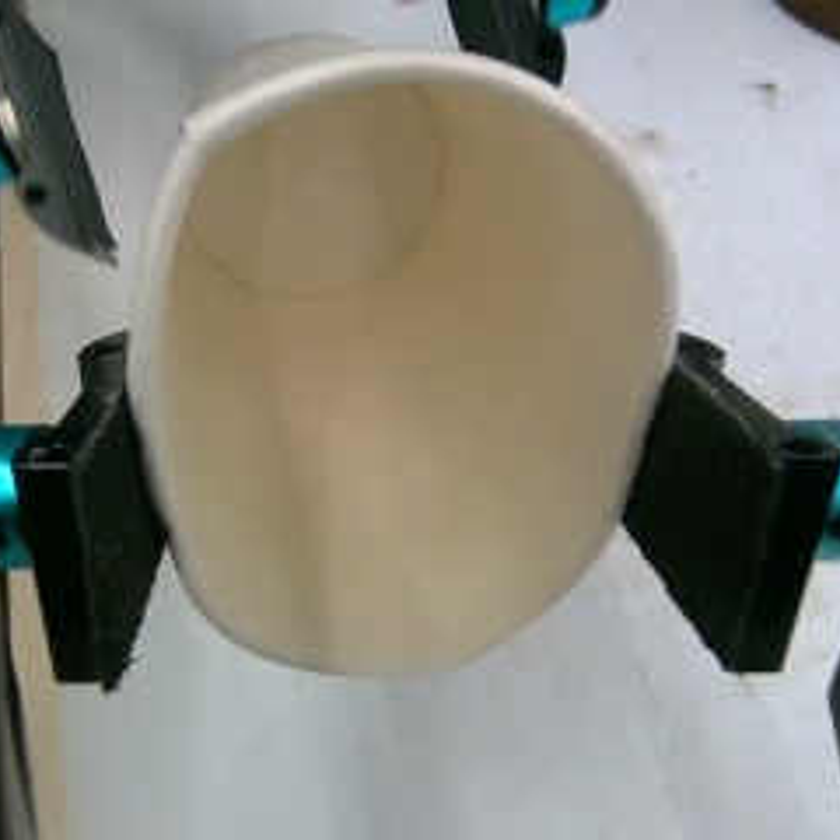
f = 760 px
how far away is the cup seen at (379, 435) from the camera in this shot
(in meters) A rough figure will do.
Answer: 0.14
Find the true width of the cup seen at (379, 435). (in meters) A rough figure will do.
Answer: 0.06
